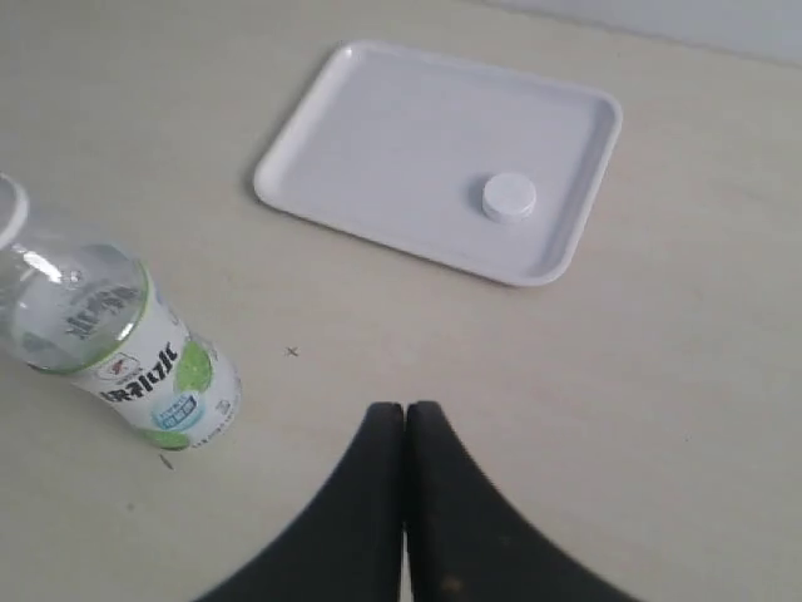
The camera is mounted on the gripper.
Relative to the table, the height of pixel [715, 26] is 0.019 metres.
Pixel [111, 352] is 0.134 metres above the table.
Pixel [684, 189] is 0.000 metres above the table.
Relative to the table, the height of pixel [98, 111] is 0.000 metres.
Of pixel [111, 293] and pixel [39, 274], pixel [111, 293] is lower.
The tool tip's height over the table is 0.273 metres.
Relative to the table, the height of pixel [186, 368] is 0.075 metres.
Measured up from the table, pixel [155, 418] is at 0.059 metres.
